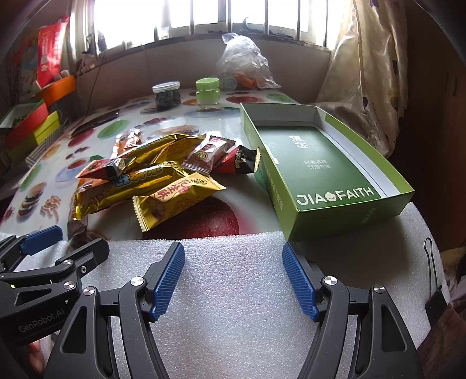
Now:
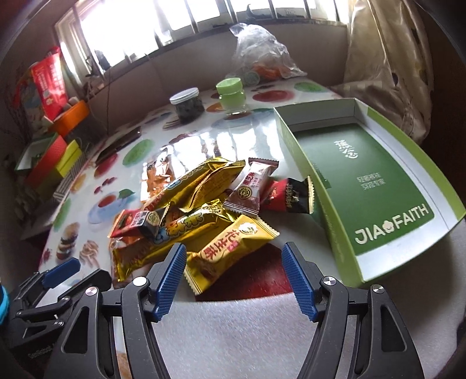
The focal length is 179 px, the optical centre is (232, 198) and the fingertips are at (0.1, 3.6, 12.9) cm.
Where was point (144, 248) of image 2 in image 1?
[106, 189]
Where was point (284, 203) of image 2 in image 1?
[234, 164]
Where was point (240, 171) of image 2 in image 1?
[201, 142]
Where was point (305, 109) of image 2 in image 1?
[269, 108]
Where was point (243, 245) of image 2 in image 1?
[192, 191]
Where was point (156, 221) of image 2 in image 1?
[122, 166]
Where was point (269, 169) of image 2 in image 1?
[226, 144]
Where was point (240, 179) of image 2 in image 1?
[200, 147]
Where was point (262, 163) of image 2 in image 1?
[220, 140]
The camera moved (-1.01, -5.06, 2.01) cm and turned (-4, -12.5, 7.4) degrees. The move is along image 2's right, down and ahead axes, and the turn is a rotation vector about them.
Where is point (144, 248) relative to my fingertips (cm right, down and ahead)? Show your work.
Match in image 1: (106, 189)
Lens distortion: significant, but it mostly cancels in the depth
Corrected for the turn = (106, 189) rotated by (4, 12.5, -7.4) degrees = (156, 190)
Shift in y = 190 - 248 = -58 px
Pixels from centre = 190 - 198 = -8 px
Depth = (focal length * move down - pixels from centre * move ahead) / shift = (179 * (-5.06) - (-8) * 2.01) / (-58) = (-905.74 - (-16.08)) / (-58) = -889.66 / (-58) = 15.3 cm
Right of the camera ≈ -8.4 cm
Down from the camera ≈ 4.8 cm
Offset = (right, down, depth) - fingertips = (-8.4, 4.8, 15.3) - (0.1, 3.6, 12.9) = (-8.5, 1.2, 2.4) cm
Between the fingers? no
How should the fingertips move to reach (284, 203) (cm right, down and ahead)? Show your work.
Match in image 1: (234, 164)
Lens distortion: small
Corrected for the turn = (234, 164) rotated by (4, 12.5, -7.4) degrees = (269, 147)
Shift in y = 147 - 203 = -56 px
Pixels from centre = 147 - 198 = -51 px
Depth = (focal length * move down - pixels from centre * move ahead) / shift = (179 * (-5.06) - (-51) * 2.01) / (-56) = (-905.74 - (-102.51)) / (-56) = -803.23 / (-56) = 14.3 cm
Right of the camera = (x - centre x) * depth / focal length = (284 - 232) * 14.3 / 179 = 4.2 cm
Down from the camera = (y - centre y) * depth / focal length = (203 - 198) * 14.3 / 179 = 0.4 cm
Offset = (right, down, depth) - fingertips = (4.2, 0.4, 14.3) - (0.1, 3.6, 12.9) = (4.1, -3.2, 1.4) cm
Between the fingers? no
